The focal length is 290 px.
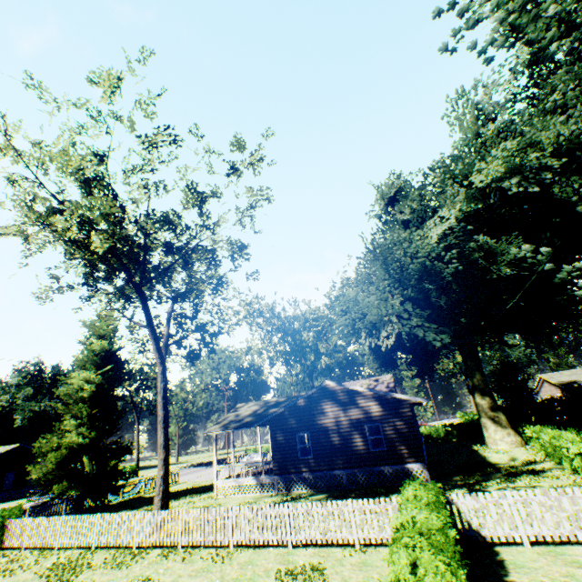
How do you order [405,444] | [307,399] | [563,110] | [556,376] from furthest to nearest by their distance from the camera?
[556,376] > [563,110] > [307,399] > [405,444]

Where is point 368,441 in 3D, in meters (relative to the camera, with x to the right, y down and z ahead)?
(5.12, 9.91, 19.16)

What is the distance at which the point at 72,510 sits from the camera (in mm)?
22688

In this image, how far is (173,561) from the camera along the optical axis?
1100 cm

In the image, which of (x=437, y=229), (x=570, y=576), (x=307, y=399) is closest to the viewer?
(x=570, y=576)

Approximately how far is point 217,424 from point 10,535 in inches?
500

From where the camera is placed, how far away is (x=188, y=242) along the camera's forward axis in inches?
606

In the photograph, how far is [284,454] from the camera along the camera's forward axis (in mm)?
20891

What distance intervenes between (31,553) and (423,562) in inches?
779

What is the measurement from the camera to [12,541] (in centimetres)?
1555

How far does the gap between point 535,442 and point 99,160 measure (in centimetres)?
3334

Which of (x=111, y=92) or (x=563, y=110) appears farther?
(x=563, y=110)

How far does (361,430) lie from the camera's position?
64.2ft

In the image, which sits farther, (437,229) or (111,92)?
(437,229)

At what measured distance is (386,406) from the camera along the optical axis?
19516 mm

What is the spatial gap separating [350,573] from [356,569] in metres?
0.27

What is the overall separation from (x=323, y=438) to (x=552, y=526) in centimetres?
1344

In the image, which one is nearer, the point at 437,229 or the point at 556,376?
the point at 437,229

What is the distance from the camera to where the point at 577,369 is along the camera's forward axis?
46.0m

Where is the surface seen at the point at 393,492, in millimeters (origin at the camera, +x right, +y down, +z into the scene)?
(5707, 11237, 16234)

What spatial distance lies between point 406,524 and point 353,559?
4.15 meters

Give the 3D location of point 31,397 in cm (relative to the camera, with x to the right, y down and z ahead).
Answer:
(-5587, 2300, 6262)

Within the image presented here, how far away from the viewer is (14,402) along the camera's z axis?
5678 cm
